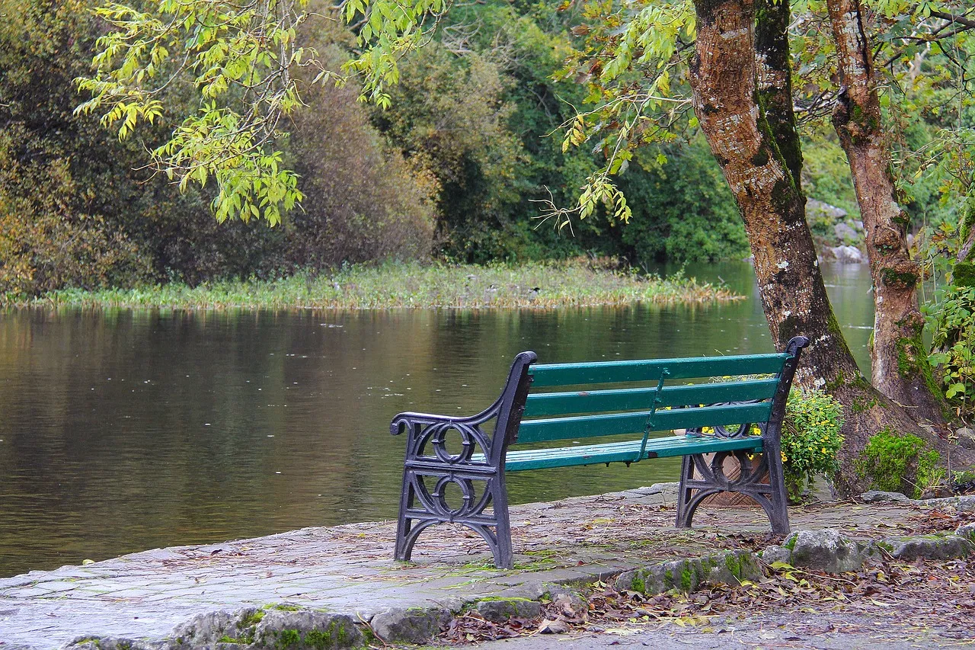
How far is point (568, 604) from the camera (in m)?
9.41
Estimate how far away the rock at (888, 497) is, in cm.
1488.2
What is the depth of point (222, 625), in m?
8.03
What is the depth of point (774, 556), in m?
10.82
